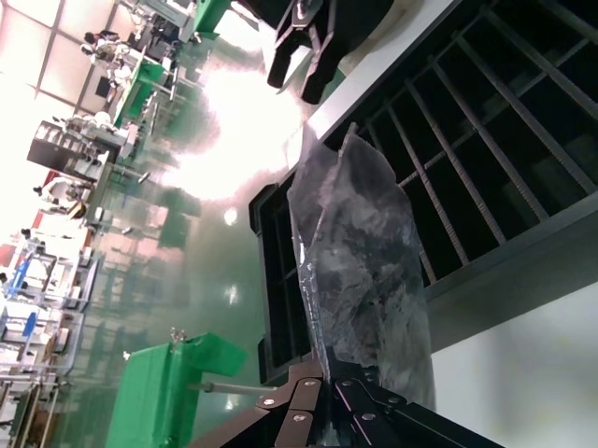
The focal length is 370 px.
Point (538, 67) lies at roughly 36 cm from the camera.
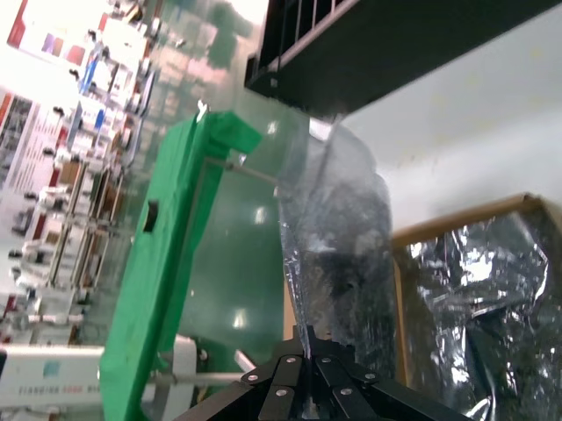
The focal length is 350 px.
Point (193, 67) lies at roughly 475 cm from the camera.
